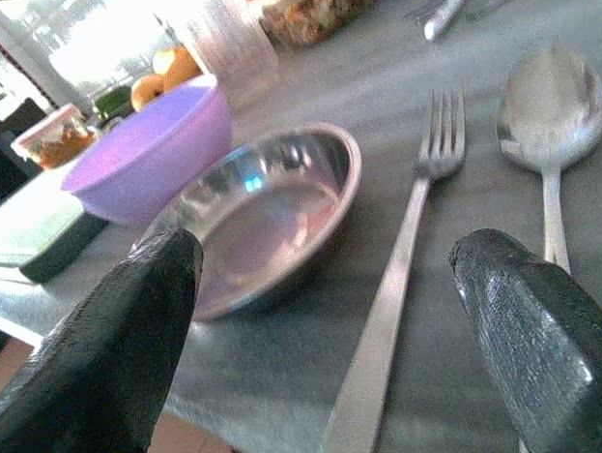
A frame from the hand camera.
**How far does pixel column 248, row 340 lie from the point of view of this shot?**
16.4 cm

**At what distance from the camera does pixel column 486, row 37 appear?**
25.6 cm

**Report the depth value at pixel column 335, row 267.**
16.8 cm

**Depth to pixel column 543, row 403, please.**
6.4 cm

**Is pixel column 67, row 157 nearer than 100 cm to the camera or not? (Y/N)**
Y

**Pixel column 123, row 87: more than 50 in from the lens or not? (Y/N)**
N

